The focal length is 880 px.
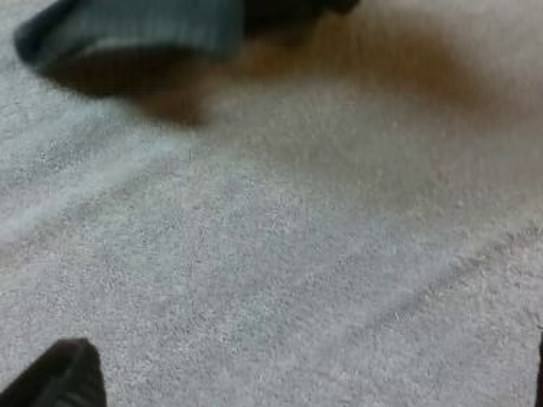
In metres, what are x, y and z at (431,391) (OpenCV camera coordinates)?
(0.079, 0.093, 0.438)

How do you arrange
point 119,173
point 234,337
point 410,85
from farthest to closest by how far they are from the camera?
point 410,85 → point 119,173 → point 234,337

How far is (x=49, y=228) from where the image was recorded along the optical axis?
0.491m

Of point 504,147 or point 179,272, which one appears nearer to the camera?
point 179,272

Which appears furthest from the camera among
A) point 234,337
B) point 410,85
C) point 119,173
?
point 410,85

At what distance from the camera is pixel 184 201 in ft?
1.682

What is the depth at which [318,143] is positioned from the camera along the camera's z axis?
55.5 centimetres

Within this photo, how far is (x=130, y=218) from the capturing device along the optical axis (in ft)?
1.642

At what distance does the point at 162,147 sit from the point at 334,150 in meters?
0.107

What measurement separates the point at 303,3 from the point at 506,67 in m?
0.172

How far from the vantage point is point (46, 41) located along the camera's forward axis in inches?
21.90

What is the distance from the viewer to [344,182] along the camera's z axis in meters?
0.533

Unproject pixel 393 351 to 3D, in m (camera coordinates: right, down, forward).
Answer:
(0.063, 0.076, 0.453)

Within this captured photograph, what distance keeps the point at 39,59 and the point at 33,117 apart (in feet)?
0.146

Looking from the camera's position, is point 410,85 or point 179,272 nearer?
point 179,272

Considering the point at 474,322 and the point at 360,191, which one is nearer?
the point at 474,322

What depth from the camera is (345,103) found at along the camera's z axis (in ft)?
1.915

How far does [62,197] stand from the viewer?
1.666 ft

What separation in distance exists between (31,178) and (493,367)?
0.915 ft

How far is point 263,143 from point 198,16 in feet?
0.320

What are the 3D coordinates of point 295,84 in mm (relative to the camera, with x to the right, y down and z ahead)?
(16, -81, 593)

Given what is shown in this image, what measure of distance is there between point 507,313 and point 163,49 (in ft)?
0.956

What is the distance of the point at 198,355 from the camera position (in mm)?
443
